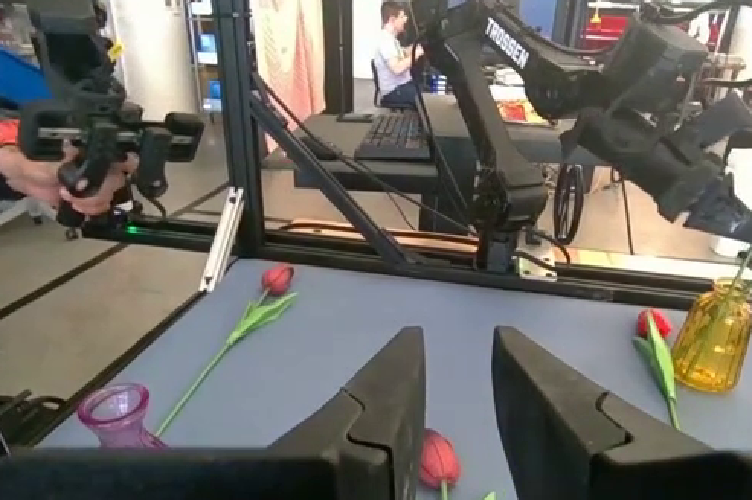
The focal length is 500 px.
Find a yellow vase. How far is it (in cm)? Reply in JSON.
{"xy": [708, 352], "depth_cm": 49.8}
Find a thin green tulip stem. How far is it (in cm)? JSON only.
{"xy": [444, 487], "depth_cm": 37.5}
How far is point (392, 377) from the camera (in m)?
0.079
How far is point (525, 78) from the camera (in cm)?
56.0
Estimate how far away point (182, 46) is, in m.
4.404
